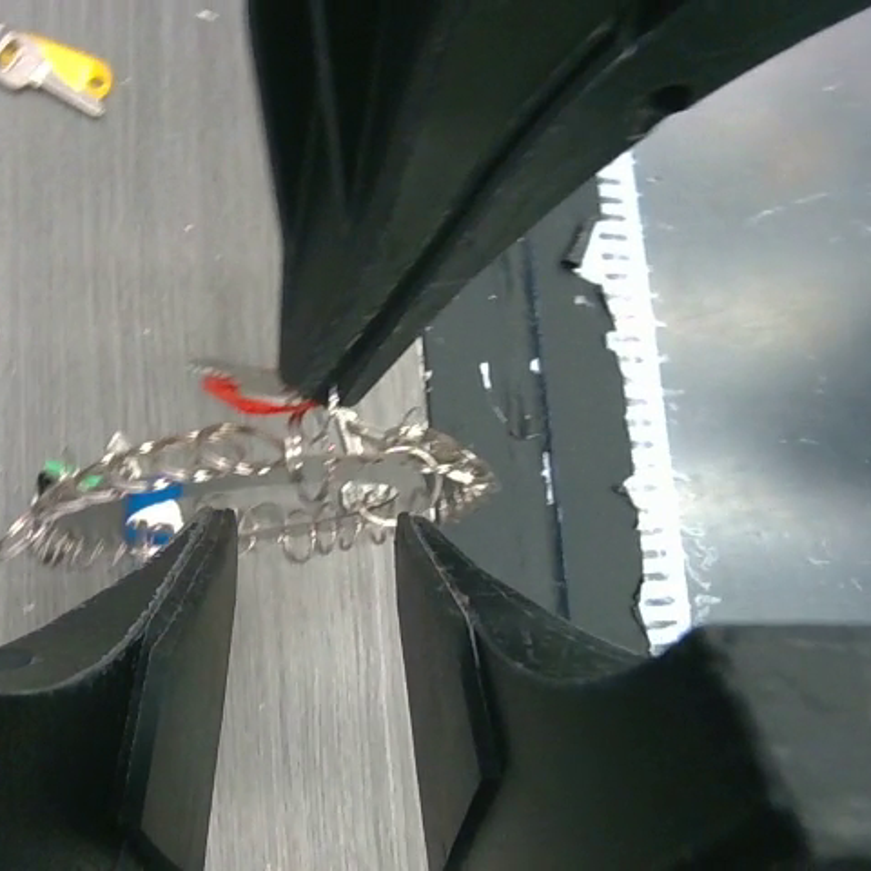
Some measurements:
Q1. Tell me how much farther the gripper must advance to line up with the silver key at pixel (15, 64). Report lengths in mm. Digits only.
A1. 246

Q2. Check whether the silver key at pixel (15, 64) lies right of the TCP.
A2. no

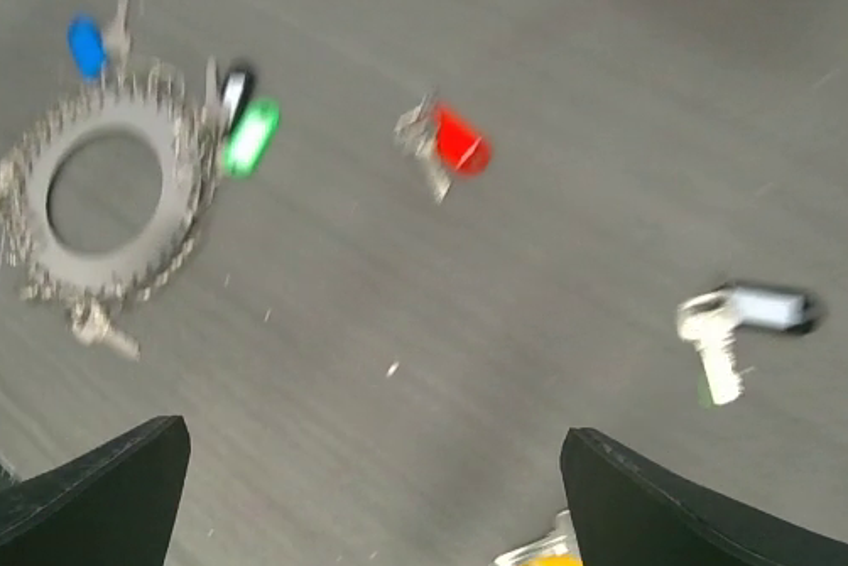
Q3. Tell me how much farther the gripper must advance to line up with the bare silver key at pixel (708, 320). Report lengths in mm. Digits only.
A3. 136

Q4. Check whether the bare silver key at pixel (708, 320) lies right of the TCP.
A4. yes

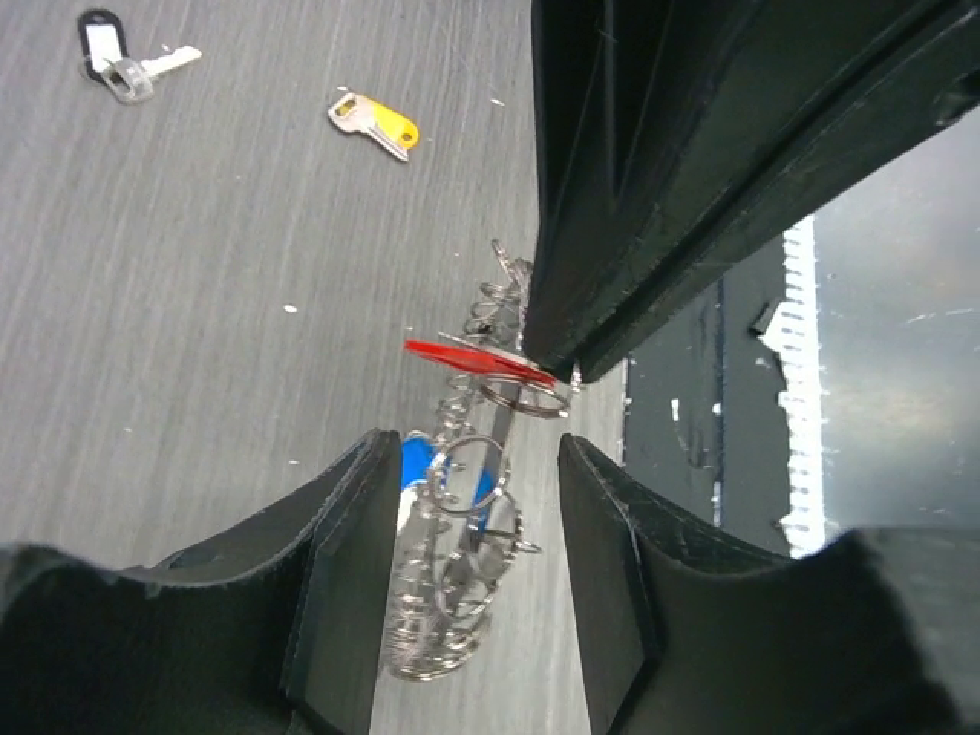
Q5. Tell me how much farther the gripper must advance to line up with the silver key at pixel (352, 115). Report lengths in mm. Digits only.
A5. 256

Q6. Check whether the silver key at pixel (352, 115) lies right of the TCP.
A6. no

